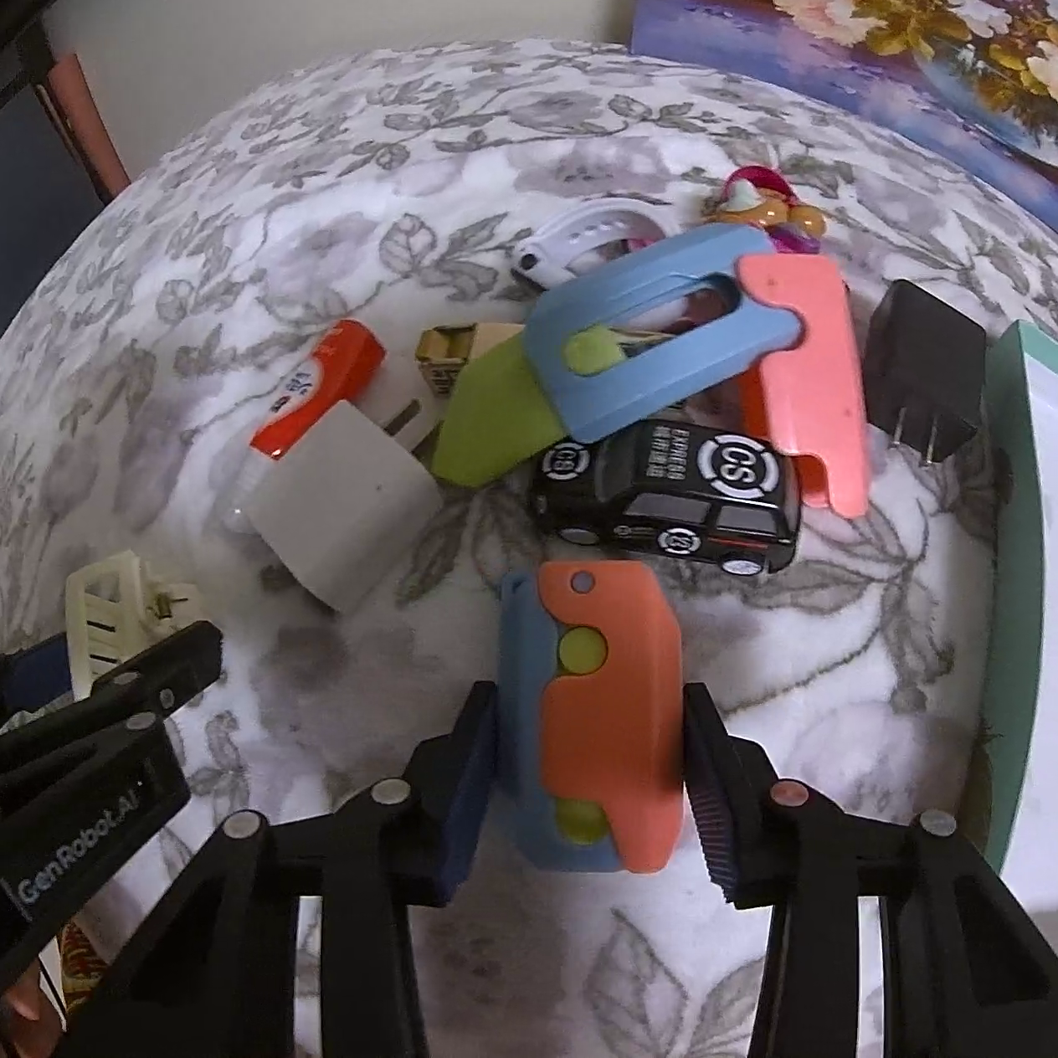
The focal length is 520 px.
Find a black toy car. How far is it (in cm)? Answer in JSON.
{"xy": [665, 489], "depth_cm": 11.6}
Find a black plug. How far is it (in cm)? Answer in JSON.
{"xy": [925, 353], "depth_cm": 12.9}
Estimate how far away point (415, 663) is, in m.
0.129
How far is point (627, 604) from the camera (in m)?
0.109
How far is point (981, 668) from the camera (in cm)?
12.4
